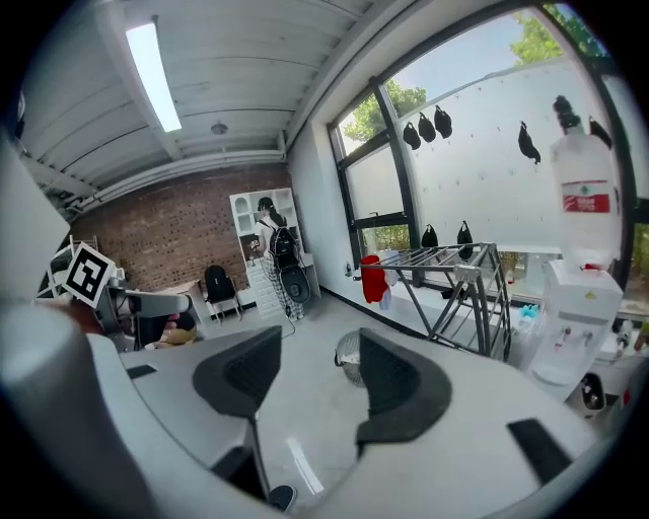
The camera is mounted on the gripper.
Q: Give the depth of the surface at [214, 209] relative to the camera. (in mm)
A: Approximately 2191 mm.
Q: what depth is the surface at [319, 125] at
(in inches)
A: About 69.4 in.
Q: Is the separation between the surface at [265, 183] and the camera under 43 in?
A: No.
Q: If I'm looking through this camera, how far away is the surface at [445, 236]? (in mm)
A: About 1082 mm from the camera.
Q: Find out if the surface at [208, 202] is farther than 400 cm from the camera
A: No.
